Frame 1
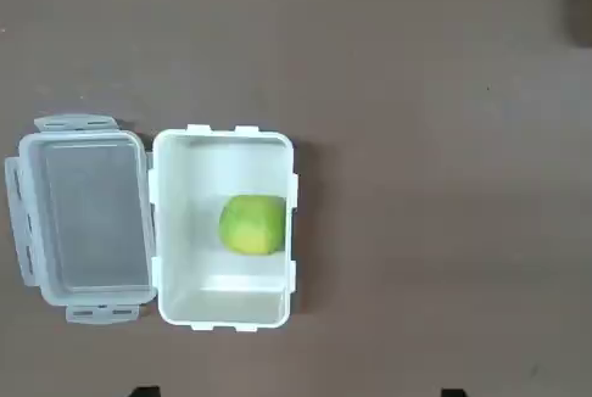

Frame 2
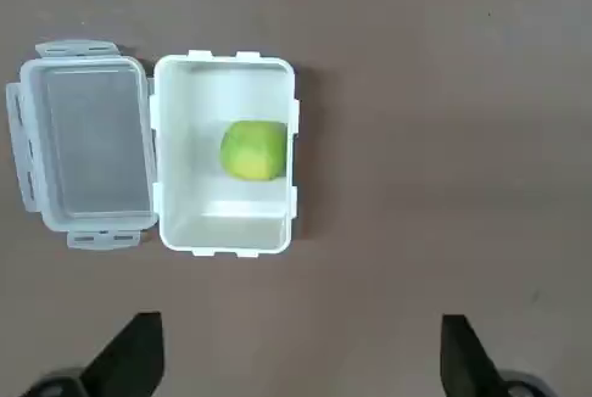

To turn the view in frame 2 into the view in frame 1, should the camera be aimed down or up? up
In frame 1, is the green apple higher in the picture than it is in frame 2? no
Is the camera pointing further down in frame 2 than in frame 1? yes
